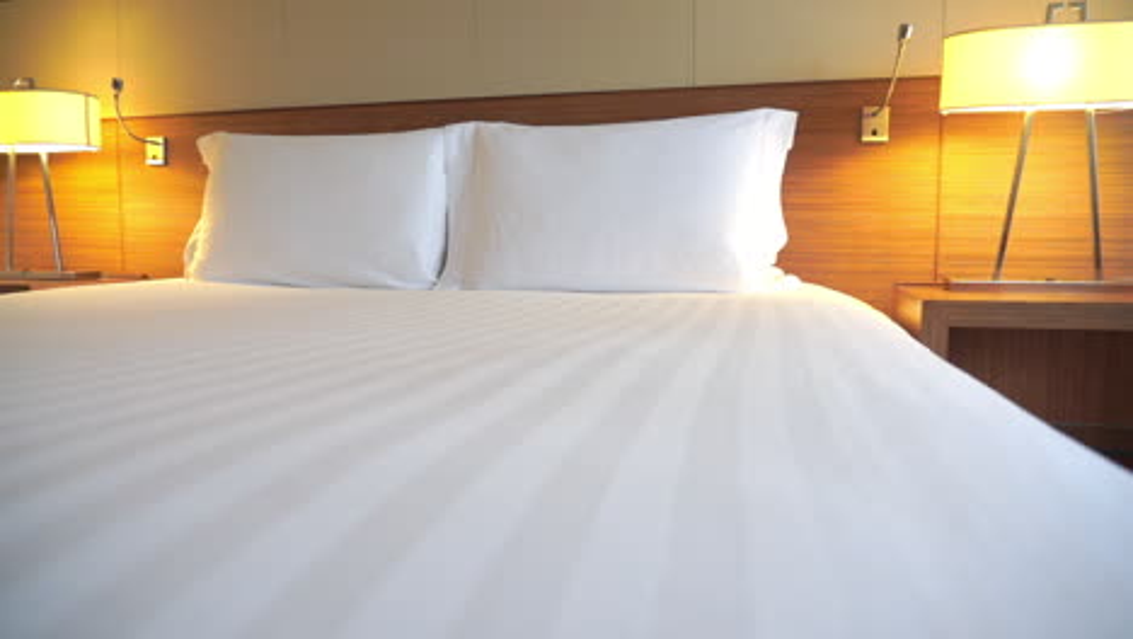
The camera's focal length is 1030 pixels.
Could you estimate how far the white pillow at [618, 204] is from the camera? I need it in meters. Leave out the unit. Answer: 2.30
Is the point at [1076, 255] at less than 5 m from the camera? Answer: yes
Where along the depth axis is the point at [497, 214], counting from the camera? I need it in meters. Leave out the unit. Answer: 2.39
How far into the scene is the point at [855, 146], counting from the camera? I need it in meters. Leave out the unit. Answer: 2.65
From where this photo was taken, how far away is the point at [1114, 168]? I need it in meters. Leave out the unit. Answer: 2.50
